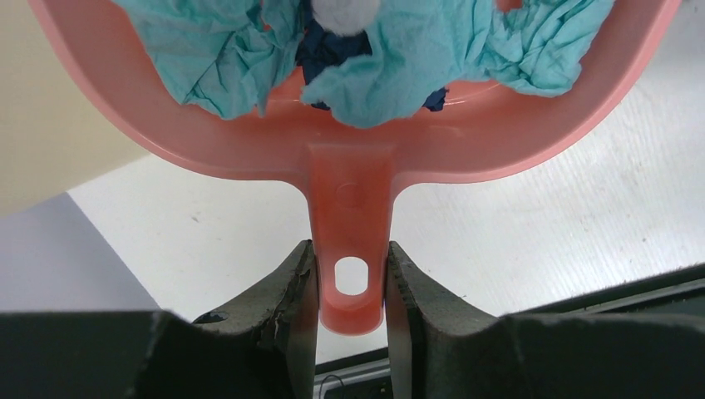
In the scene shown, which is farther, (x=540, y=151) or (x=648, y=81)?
(x=648, y=81)

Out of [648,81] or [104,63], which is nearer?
[104,63]

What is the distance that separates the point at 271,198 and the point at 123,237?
252 mm

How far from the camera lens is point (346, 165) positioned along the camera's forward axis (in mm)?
105

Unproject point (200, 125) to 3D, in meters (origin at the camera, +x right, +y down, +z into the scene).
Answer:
(-0.046, -0.023, 0.105)

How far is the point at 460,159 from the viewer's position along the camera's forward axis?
0.105 meters

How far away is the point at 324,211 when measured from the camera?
0.374ft

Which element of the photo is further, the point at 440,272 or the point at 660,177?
the point at 440,272

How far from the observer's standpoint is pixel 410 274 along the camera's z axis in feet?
0.332

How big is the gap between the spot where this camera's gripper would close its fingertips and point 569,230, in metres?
0.283

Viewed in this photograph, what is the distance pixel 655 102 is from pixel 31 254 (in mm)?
693

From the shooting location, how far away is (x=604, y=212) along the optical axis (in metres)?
0.329

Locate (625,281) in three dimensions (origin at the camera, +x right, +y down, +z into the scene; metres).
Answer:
(0.263, 0.077, 0.350)

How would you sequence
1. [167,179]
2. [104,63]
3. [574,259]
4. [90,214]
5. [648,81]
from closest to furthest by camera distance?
[104,63], [648,81], [574,259], [167,179], [90,214]

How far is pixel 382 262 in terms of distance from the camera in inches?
4.75

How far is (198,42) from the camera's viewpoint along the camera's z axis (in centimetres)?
9.2

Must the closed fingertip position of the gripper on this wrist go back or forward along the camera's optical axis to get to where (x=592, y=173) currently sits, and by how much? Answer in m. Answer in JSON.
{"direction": "forward", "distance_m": 0.170}

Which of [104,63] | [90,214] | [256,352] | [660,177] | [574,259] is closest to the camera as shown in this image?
[256,352]

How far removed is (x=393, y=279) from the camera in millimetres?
100

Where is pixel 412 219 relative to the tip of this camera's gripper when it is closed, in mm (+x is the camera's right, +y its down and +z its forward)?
(59, -1, 231)

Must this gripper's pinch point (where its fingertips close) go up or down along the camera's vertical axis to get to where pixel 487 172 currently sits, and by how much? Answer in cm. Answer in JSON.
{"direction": "up", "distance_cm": 2.7}

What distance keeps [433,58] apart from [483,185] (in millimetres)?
281

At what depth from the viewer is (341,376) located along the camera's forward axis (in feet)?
1.621

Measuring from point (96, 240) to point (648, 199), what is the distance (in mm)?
669

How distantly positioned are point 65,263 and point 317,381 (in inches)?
14.93

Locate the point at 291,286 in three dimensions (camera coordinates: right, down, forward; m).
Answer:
(-0.017, 0.021, 0.092)
